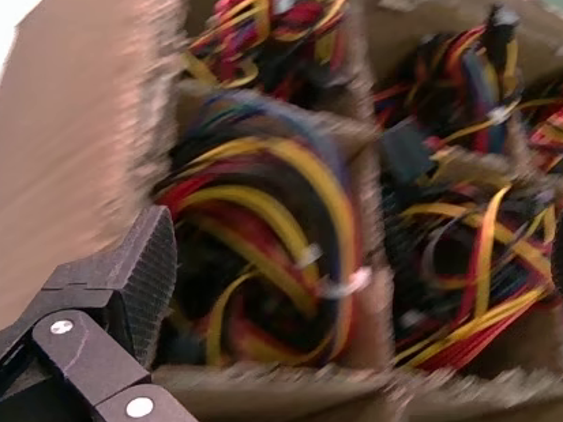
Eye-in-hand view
Question: How far off is the spot at pixel x=451, y=268 from whoever took this picture?
Answer: 22.4 cm

Question: Tell me the distance from the viewpoint to the spot at pixel x=368, y=257.
Answer: 20.7 cm

Question: Who's farther from the camera here, the spot at pixel x=525, y=414 or the spot at pixel x=322, y=187?
Answer: the spot at pixel x=525, y=414

